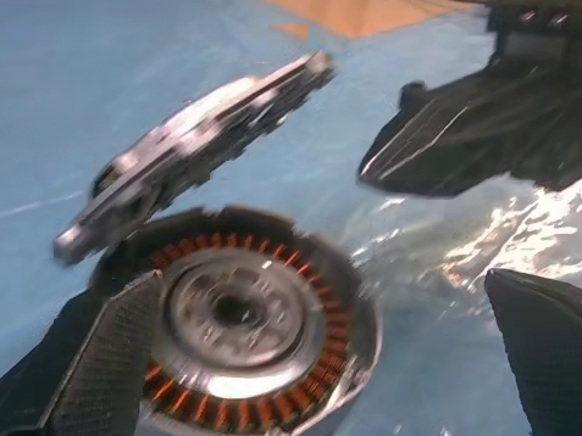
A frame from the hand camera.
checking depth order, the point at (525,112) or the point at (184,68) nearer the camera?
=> the point at (525,112)
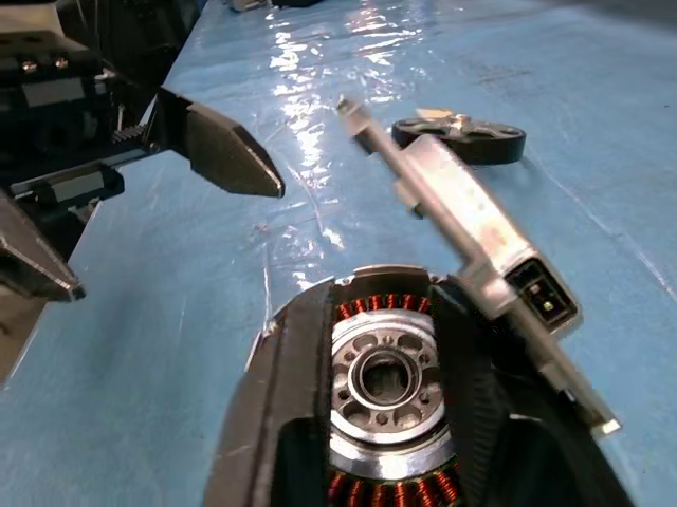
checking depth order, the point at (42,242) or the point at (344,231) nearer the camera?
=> the point at (42,242)
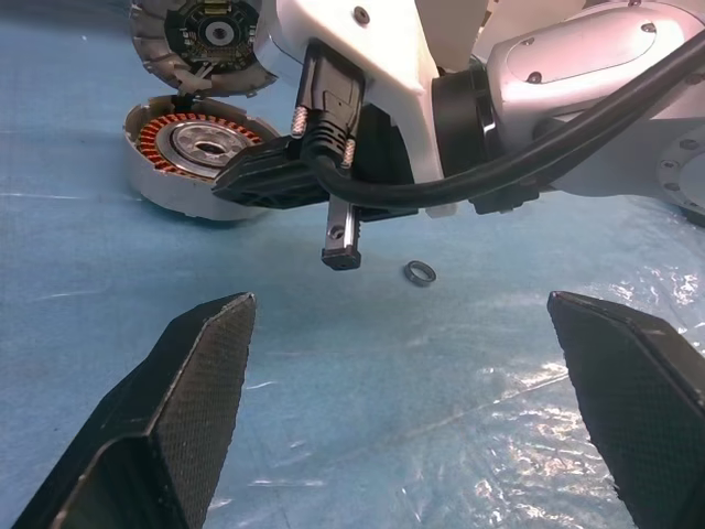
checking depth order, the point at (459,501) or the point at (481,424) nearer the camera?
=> the point at (459,501)
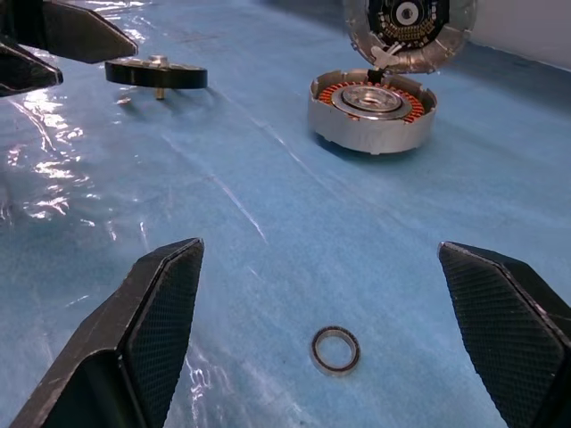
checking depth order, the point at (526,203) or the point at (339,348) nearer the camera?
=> the point at (339,348)
